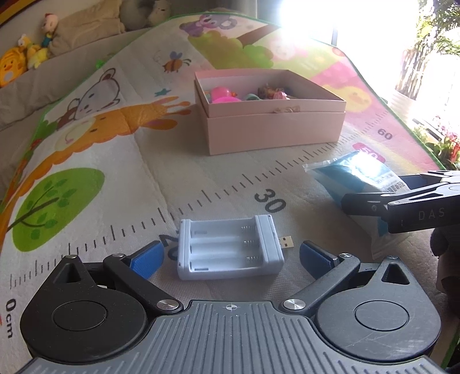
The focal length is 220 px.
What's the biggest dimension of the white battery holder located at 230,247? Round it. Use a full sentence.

From one end to the other, the white battery holder located at 230,247 is roughly 7 cm.

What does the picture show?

A black gripper reaches over a colorful cartoon-print surface holding a white battery holder with batteries, an open pink box, and a blue-and-white item beside another black gripper at the right.

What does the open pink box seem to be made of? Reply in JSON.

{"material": "cardboard"}

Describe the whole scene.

A light surface printed with colorful cartoon animals and flowers holds a white battery holder and an open pink box with small items inside. Black gripper parts are visible at the bottom, and another black gripper is at the right next to a blue-and-white item. Behind the surface there is a beige sofa with soft toys on the left and a bright, plant-filled area on the right.

